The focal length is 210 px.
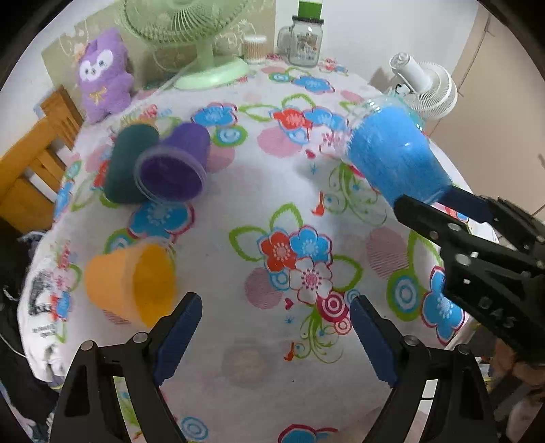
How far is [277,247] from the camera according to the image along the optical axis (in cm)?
20.1

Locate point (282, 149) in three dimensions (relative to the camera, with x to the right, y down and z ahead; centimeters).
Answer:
(1.0, -11.2, 25.2)

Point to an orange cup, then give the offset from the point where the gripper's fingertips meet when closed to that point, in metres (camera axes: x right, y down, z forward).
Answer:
[131,283], offset (-0.094, -0.004, -0.018)

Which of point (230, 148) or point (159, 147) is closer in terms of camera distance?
point (159, 147)

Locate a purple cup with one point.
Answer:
(177, 164)

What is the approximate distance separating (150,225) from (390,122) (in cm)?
24.6

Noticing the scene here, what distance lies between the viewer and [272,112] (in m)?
0.287

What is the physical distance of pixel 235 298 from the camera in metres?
0.180

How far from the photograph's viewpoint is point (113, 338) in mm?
151

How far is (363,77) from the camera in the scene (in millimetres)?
599

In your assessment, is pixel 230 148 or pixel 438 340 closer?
pixel 438 340

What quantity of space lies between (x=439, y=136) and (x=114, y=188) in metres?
1.509

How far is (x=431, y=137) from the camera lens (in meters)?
0.942

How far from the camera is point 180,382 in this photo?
0.472ft

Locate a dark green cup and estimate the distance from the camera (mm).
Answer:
(131, 160), 175 mm

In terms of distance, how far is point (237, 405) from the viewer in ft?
0.459

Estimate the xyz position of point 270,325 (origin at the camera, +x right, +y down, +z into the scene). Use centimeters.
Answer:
(-0.3, 7.7, 17.2)

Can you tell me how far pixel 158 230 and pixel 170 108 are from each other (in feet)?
0.835

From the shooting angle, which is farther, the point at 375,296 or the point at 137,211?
the point at 137,211

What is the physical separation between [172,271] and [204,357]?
0.085 meters
